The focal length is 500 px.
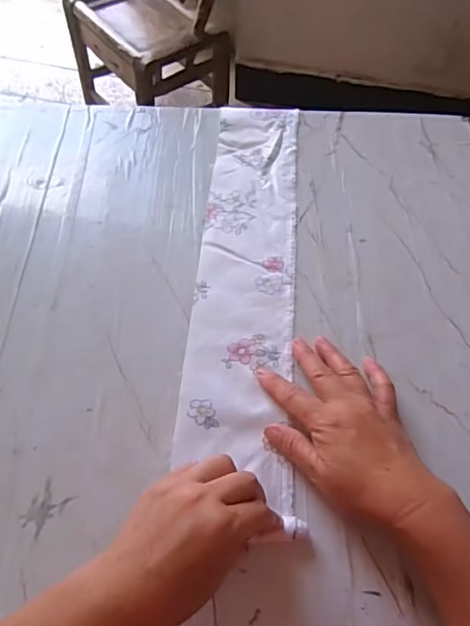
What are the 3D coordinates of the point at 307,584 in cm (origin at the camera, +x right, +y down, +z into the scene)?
(5.2, 19.2, 33.5)

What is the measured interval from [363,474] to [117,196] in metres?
0.37

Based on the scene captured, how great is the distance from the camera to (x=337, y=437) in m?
0.35

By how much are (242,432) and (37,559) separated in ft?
0.56

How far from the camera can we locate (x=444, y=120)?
0.61m

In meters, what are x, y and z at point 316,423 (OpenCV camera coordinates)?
(0.062, 0.083, 0.359)

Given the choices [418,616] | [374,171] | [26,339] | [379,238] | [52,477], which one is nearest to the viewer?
[418,616]

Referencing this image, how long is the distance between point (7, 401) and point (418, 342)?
35.3 centimetres

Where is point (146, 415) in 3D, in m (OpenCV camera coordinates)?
(-0.069, 0.085, 0.398)

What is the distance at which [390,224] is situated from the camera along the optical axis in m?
0.52

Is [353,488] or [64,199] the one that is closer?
[353,488]

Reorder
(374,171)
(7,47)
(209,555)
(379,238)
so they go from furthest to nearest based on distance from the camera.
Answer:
(7,47) > (374,171) > (379,238) > (209,555)

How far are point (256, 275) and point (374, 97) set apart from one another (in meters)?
1.32

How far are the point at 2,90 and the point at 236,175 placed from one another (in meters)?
1.39

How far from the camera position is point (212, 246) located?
1.625ft

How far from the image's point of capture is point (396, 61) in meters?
1.49

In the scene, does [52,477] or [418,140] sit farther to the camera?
[418,140]

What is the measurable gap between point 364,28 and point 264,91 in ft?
1.09

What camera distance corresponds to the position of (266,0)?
143.1 centimetres

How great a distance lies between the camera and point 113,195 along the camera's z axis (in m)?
0.53

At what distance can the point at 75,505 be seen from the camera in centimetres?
36.3

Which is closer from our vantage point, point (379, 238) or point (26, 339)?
point (26, 339)

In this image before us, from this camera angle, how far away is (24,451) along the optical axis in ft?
1.26
